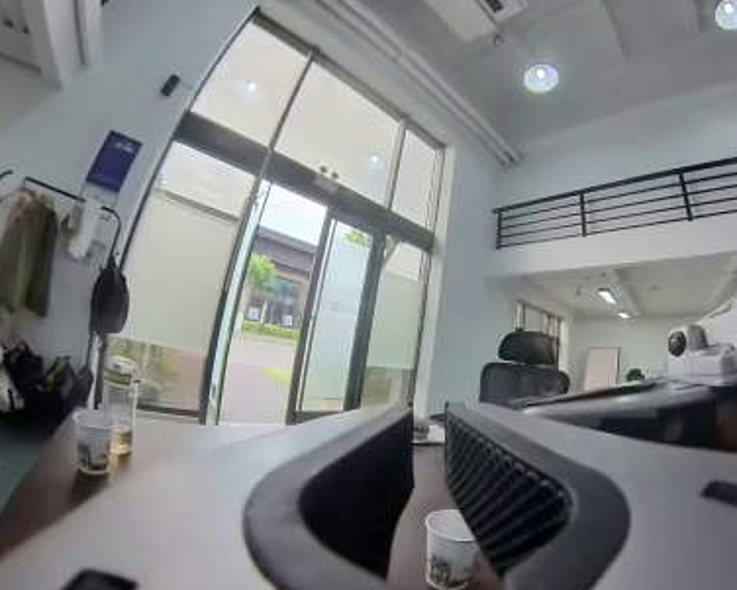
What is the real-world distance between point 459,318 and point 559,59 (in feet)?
13.927

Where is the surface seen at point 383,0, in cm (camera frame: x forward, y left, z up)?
(288.8, -3.0, 395.9)

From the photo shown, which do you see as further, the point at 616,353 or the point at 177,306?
the point at 616,353

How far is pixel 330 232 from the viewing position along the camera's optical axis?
3296 mm

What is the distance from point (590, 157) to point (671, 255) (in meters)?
1.942

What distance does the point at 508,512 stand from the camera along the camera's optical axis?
68 millimetres

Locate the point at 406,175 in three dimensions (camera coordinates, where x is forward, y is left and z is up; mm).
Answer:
(3951, -514, 1697)

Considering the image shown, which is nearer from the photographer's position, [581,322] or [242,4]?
[242,4]

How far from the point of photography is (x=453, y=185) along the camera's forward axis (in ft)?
13.368

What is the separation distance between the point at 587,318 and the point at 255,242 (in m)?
6.754

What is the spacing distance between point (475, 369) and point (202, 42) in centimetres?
521.6

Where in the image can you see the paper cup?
(453, 551)

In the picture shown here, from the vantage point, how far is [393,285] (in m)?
3.779

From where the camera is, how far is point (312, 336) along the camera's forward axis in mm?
3168

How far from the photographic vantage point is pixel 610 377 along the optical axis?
498.5 cm

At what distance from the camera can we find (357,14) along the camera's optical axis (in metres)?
2.602

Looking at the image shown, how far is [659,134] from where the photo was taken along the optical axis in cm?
253.0

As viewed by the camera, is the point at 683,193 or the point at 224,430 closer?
the point at 224,430
